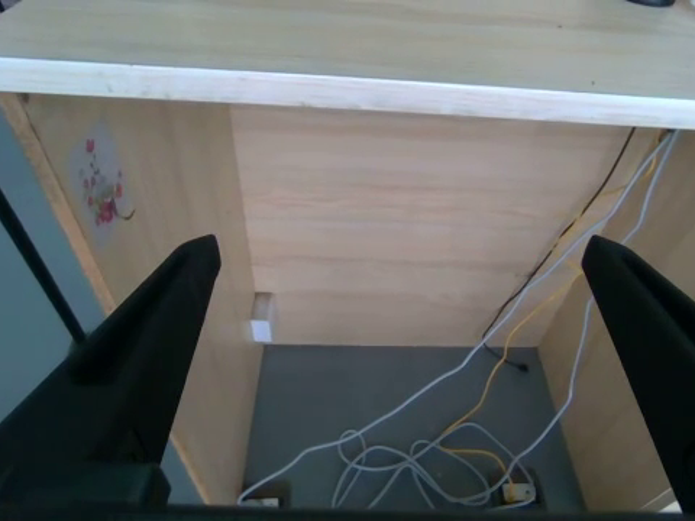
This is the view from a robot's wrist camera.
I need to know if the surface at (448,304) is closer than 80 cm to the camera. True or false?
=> false
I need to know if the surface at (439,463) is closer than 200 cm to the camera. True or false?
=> true
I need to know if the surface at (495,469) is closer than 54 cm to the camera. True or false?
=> false
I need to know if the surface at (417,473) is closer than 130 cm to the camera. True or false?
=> true
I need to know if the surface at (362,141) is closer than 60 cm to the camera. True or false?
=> false
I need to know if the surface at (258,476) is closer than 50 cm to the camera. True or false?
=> false
